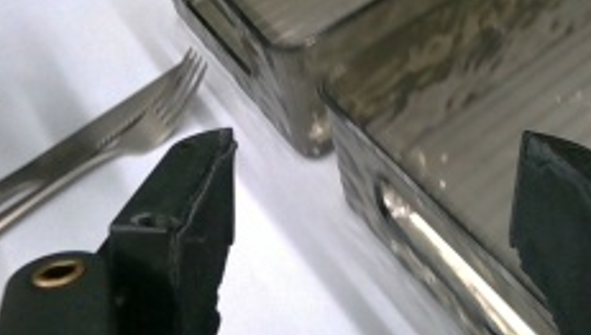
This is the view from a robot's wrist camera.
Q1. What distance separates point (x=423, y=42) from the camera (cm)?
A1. 23.1cm

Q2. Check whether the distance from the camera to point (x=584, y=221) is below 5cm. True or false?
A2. false

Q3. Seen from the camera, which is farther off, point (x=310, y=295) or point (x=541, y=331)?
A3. point (x=310, y=295)

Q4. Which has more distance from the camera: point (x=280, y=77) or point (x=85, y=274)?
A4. point (x=280, y=77)

